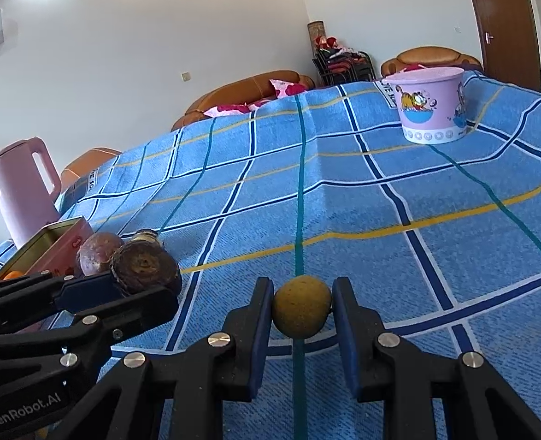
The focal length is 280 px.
Question: need distance the small yellow fruit @ [301, 306] to pixel [397, 337]
In mm, please. No need to be exact.
Answer: 40

Question: How far is pixel [253, 53] from me, looking through this camera? In mm, please. No need to be exact.
Answer: 3115

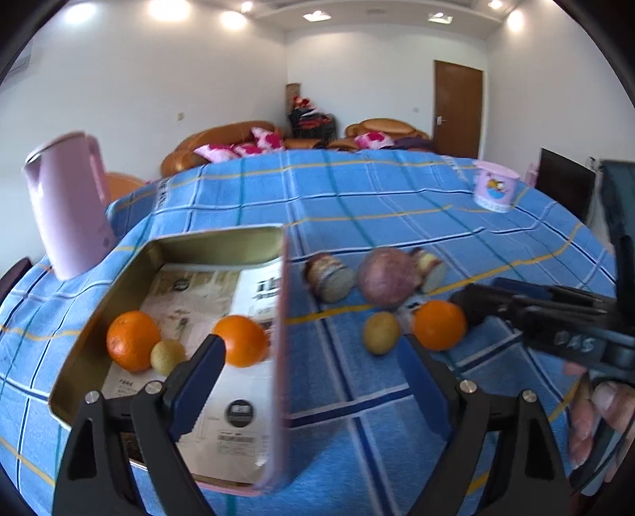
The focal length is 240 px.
Question: need distance pixel [456, 126] to the pink tin box @ [280, 318]
In mm, please. No need to be exact.
Answer: 4506

Question: How far is the pink tin box @ [280, 318] from me, looking through this camera? In mm, please. No need to be exact.
Answer: 129

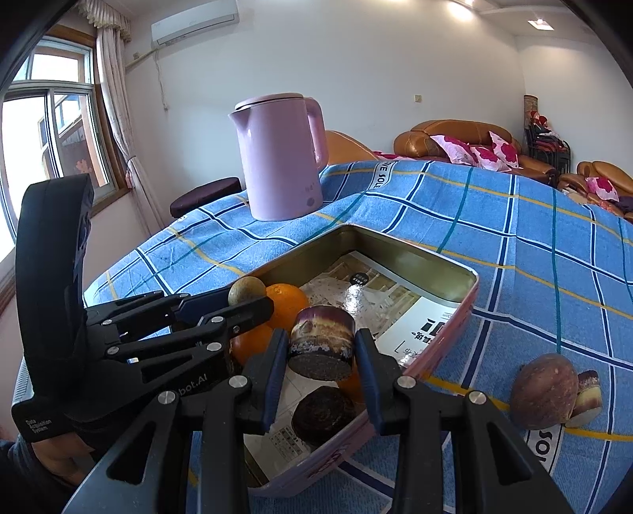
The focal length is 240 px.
Question: need distance pixel [489, 329] to pixel [469, 217]
In mm, please. No need to be exact.
Answer: 198

Question: How far is pixel [443, 326] from me, looking through this camera? In mm, please. No need to be exact.
Answer: 124

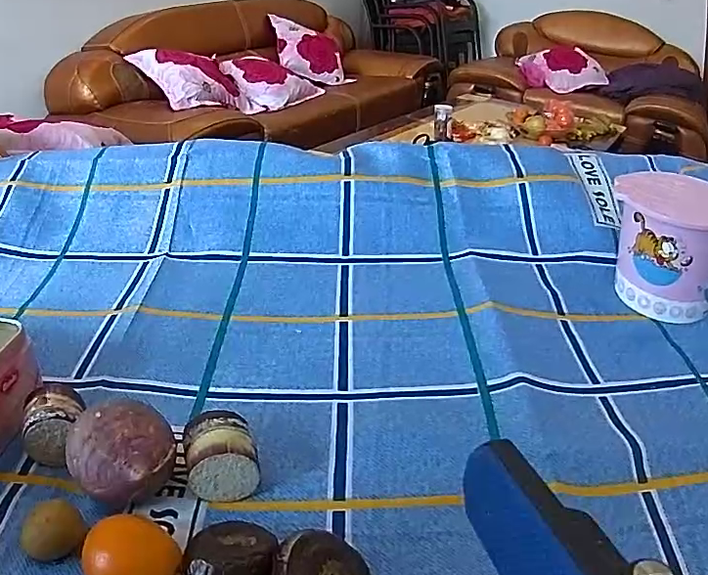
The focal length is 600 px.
Question: need distance the purple passion fruit @ [122, 453] to the pink cartoon tub @ [673, 257]
In mm, please. No need to be exact.
Answer: 364

Question: How far is the purple passion fruit @ [122, 453] from me, looking through this camera? In mm, please. No need to be exact.
Answer: 231

